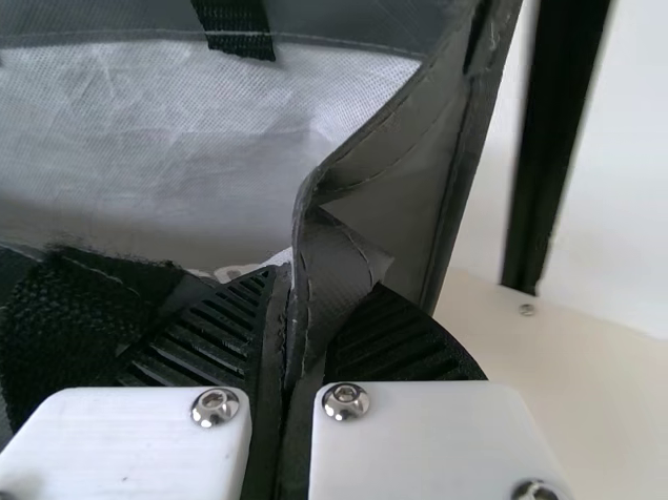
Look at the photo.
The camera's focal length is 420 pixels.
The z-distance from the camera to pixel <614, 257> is 34 cm.
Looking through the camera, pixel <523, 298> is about 43 cm away.
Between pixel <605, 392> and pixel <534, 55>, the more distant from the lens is pixel <605, 392>.
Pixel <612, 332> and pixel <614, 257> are 9 cm apart.
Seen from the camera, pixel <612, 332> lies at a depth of 39 cm.
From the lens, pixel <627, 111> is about 26 cm away.
